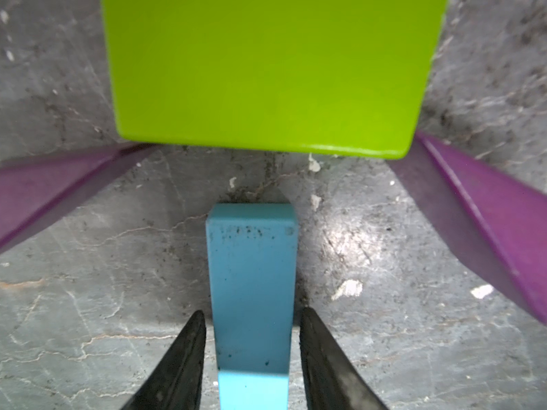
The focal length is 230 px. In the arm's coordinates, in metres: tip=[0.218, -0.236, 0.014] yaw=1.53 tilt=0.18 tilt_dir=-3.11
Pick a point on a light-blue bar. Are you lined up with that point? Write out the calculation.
Light-blue bar: at (251, 284)
Spot straight below the gripper: (252, 325)
Offset right in the image ≈ 0.000 m
Offset up in the image ≈ 0.029 m
Image right, in the arm's axes = (cos(yaw), sin(yaw)) = (cos(1.53), sin(1.53)) = (0.041, 0.999)
Image up, in the arm's axes = (-sin(yaw), cos(yaw)) = (-0.999, 0.041)
Move = offset right * image right + offset up * image up = 0.000 * (0.041, 0.999) + 0.029 * (-0.999, 0.041) = (-0.029, 0.001) m
Goal = tip + move = (0.218, -0.236) + (-0.029, 0.001) = (0.189, -0.235) m
Distance to move = sqrt((-0.029)^2 + 0.001^2) = 0.029 m
Lined up (within 0.02 m)? 0.029 >= 0.02, so no
